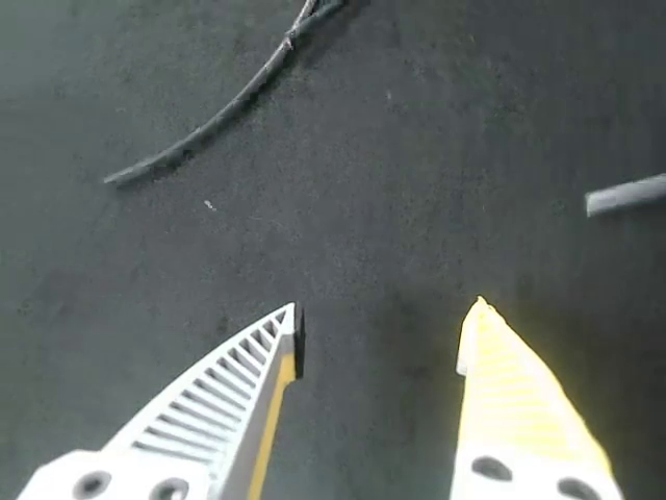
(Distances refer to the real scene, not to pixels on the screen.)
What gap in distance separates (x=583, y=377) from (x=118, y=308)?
0.16 meters

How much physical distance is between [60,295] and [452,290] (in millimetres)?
154

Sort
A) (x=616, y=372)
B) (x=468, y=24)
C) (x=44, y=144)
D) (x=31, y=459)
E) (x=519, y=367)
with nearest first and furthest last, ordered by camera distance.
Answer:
(x=519, y=367), (x=616, y=372), (x=468, y=24), (x=31, y=459), (x=44, y=144)

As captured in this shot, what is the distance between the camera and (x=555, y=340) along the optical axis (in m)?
0.14

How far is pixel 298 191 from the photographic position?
169 mm

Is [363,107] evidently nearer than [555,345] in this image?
No

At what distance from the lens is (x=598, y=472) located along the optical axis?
7.4 centimetres

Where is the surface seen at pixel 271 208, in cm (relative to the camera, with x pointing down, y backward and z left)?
(-1.3, -17.1, 1.9)

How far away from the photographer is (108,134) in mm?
202

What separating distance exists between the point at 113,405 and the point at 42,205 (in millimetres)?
94

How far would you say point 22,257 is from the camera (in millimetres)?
204

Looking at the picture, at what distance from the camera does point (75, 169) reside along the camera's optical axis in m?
0.20

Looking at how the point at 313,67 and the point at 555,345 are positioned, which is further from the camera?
the point at 313,67

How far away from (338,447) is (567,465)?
0.08 m

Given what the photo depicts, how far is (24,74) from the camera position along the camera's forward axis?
0.23 meters

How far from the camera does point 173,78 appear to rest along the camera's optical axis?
0.20 metres

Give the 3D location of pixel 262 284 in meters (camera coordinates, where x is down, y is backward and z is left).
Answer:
(0.014, -0.166, 0.021)

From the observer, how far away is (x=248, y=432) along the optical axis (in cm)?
8.6

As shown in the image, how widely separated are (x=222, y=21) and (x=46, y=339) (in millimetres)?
147

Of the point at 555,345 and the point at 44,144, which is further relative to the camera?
the point at 44,144

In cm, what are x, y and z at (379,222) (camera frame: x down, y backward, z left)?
(-0.7, -15.8, -1.9)

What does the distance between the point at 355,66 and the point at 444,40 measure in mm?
32

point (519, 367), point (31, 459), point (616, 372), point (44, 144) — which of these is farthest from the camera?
point (44, 144)
